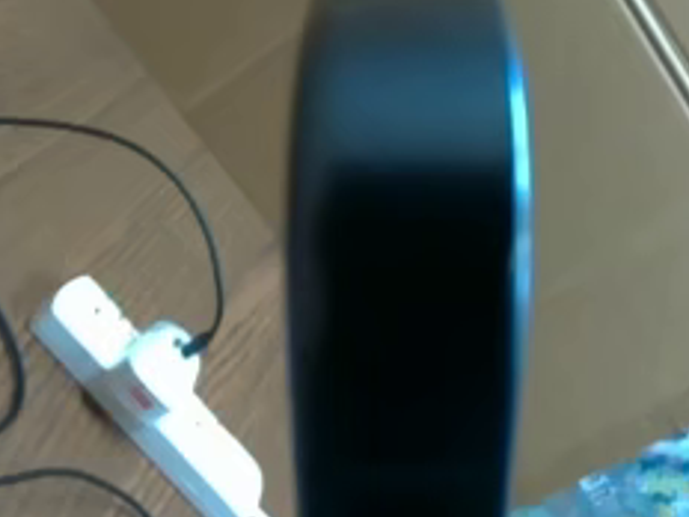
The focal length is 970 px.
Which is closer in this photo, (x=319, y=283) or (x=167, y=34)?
(x=319, y=283)

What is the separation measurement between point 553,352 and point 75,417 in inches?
22.75

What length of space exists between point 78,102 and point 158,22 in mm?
169

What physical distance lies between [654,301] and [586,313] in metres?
0.073

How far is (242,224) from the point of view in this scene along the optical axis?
3.225 ft

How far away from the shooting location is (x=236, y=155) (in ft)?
3.353

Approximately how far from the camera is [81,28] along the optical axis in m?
0.927

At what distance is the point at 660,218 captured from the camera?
3.185 ft

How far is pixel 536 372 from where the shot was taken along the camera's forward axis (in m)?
1.065

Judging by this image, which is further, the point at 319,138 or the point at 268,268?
the point at 268,268

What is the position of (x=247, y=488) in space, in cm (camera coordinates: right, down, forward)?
(-6.8, 16.4, 70.1)

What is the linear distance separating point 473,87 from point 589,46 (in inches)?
36.13

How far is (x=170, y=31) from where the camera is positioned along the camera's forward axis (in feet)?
3.214

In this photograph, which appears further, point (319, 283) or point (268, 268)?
point (268, 268)

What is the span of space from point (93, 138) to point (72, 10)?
169mm

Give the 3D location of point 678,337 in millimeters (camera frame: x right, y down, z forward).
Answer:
(360, 84, 1021)

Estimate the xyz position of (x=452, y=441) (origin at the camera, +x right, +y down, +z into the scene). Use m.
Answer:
(0.006, 0.009, 0.050)

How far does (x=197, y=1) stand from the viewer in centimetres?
96.2

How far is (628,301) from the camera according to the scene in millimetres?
1012

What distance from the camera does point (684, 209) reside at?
3.163 feet

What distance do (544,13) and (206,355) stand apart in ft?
1.476
